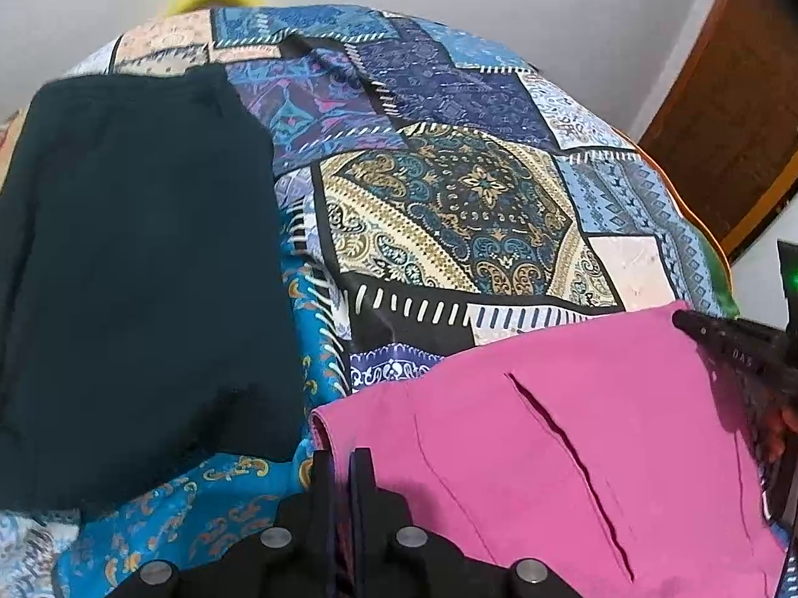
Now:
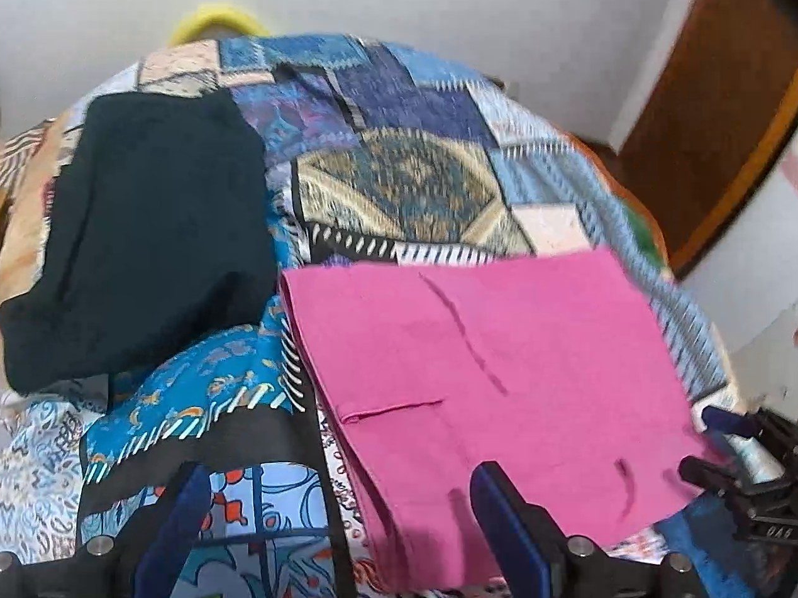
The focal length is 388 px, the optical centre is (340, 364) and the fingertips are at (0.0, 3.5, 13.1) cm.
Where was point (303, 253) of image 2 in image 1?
[340, 330]
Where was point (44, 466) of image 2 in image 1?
out of view
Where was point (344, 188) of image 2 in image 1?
[394, 214]
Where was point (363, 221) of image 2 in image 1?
[424, 271]
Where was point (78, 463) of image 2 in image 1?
out of view
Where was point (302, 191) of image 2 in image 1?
[333, 219]
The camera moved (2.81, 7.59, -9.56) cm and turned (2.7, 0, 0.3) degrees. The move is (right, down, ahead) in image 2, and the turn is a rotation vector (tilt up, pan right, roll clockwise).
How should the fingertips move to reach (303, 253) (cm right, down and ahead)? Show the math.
Same point in image 1: (340, 330)
Lens distortion: small
Corrected for the turn = (340, 330) rotated by (-2.7, 0, -0.3) degrees = (340, 348)
Parallax in y = 348 - 253 = 95 px
Pixels from centre = 348 - 364 = -16 px
Depth = (focal length * move down - pixels from centre * move ahead) / parallax = (388 * 7.59 - (-16) * (-9.56)) / 95 = (2944.92 - 152.96) / 95 = 2791.96 / 95 = 29.4 cm
Right of the camera: about -2.9 cm
Down from the camera: about -8.6 cm
From the fingertips = (right, down, depth) - fingertips = (-2.9, -8.6, 29.4) - (0.0, 3.5, 13.1) = (-2.9, -12.1, 16.3) cm
Between the fingers? no
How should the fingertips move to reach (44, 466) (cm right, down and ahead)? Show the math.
Same point in image 1: out of view, so can't triangulate
Depth by eye: about 23.0 cm
Right of the camera: about -23.2 cm
Down from the camera: about 8.0 cm
From the fingertips = (right, down, depth) - fingertips = (-23.2, 8.0, 23.0) - (0.0, 3.5, 13.1) = (-23.2, 4.5, 9.9) cm
Between the fingers? no
